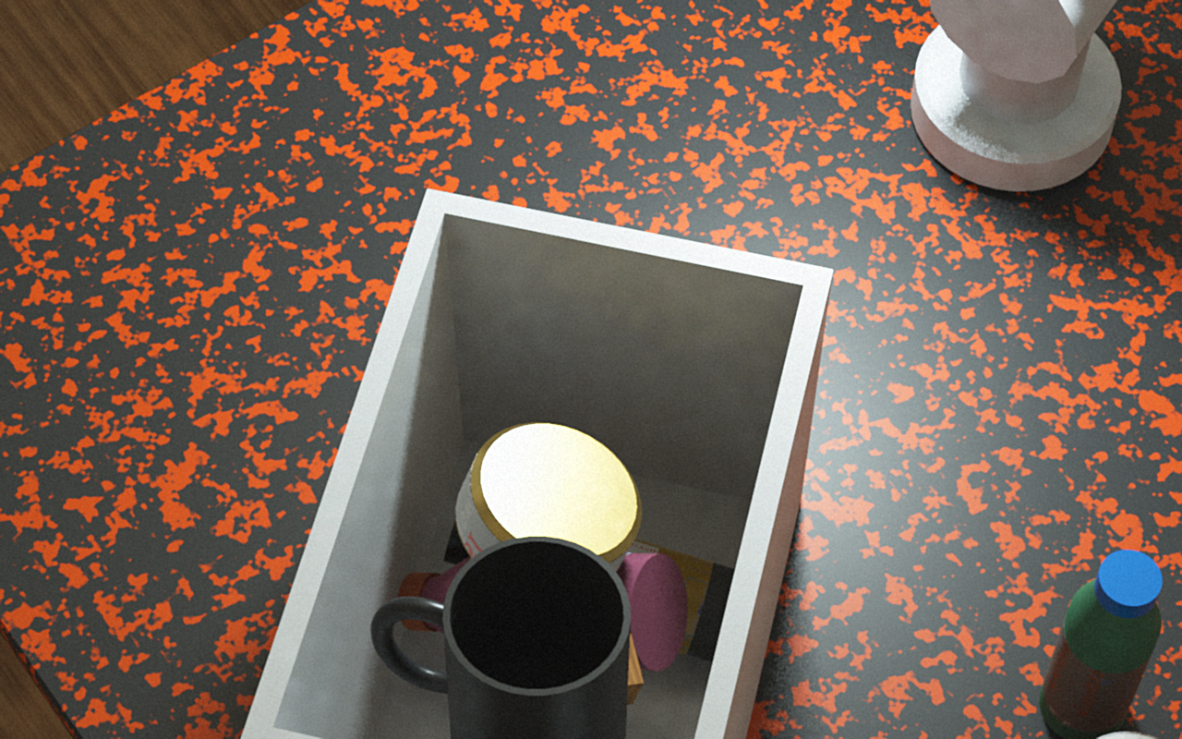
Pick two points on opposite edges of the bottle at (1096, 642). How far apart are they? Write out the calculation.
True span ≈ 4.4 cm
Edge pixels: (1061, 630), (1148, 661)
Apparent span = √((1148 − 1061)² + (661 − 630)²) = 92 px
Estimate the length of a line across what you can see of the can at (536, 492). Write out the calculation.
True span ≈ 8.6 cm
Edge pixels: (463, 485), (640, 503)
Apparent span = √((640 − 463)² + (503 − 485)²) = 178 px
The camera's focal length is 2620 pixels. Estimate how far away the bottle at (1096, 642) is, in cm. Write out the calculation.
Depth = focal length × true span / apparent span = 2620 × 4.4 / 92 = 125.3 cm
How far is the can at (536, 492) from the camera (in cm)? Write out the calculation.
Depth = focal length × true span / apparent span = 2620 × 8.6 / 178 = 126.6 cm
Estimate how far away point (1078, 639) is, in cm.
127.6
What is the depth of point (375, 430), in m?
1.208
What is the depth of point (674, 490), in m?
1.431
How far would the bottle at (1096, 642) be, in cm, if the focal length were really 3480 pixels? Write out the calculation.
Depth = focal length × true span / apparent span = 3480 × 4.4 / 92 = 166.4 cm
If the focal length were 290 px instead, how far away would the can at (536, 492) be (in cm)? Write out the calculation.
Depth = focal length × true span / apparent span = 290 × 8.6 / 178 = 14.0 cm
